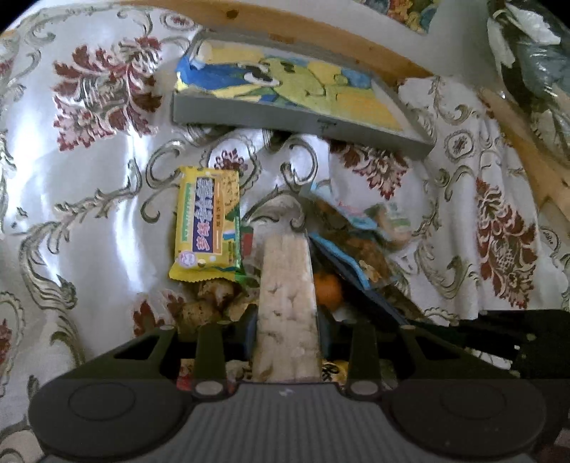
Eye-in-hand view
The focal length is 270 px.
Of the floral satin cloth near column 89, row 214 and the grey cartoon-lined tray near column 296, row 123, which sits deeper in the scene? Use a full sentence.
Of the pair the floral satin cloth near column 89, row 214 and the grey cartoon-lined tray near column 296, row 123, the one farther out is the grey cartoon-lined tray.
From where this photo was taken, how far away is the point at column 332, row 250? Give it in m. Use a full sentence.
The point at column 332, row 250 appears at a camera distance of 0.209 m.
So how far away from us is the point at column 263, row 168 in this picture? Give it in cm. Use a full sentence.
The distance between the lens and the point at column 263, row 168 is 25.6 cm.
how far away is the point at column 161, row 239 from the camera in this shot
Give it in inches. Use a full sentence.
The depth of the point at column 161, row 239 is 7.8 in.
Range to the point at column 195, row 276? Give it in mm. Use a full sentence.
Along the camera's viewing axis, the point at column 195, row 276 is 182 mm out.
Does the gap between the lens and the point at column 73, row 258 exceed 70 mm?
Yes.
